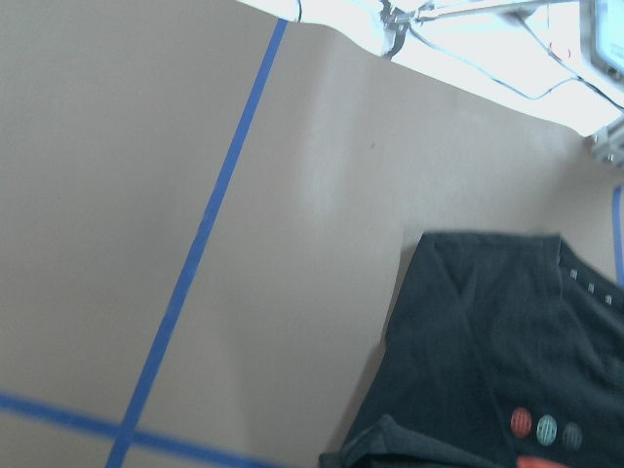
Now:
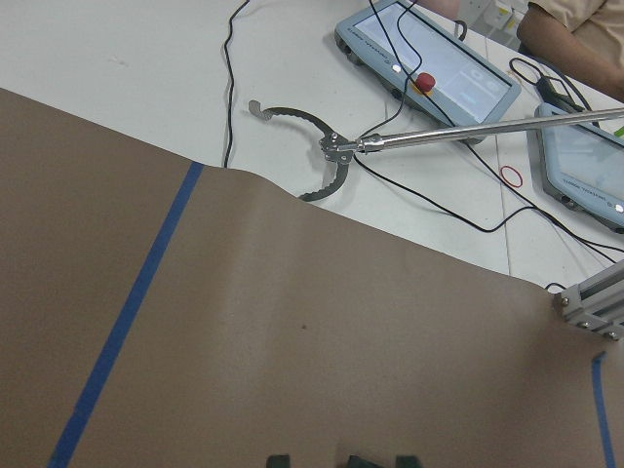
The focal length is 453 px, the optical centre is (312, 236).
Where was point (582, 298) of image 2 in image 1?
[609, 136]
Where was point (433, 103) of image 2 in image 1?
out of view
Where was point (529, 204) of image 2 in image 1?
[576, 75]
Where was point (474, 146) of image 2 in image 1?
[525, 19]
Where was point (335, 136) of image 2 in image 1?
[393, 8]
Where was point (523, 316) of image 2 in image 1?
[555, 151]
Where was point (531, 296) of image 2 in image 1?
[565, 137]
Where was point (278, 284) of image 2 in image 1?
[352, 114]
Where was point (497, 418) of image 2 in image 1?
[526, 221]
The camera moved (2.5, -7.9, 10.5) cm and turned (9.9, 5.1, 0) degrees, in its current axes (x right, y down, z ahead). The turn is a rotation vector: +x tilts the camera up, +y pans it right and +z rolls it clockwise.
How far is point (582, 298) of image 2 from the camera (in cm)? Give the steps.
Match in image 1: (609, 136)
Lens distortion: small
Corrected for the turn = (609, 136) rotated by (-9.9, -5.1, 0) degrees = (549, 219)
Disparity in y = 219 - 298 = -79 px
Pixels from centre = 219 - 236 = -17 px
Depth = (focal length * move down - pixels from centre * move ahead) / disparity = (453 * (-7.9) - (-17) * 10.5) / (-79) = (-3578.7 - (-178.5)) / (-79) = -3400.2 / (-79) = 43.0 cm
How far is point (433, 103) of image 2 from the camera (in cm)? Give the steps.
Match in image 1: out of view, so can't triangulate
Depth ≈ 69.5 cm
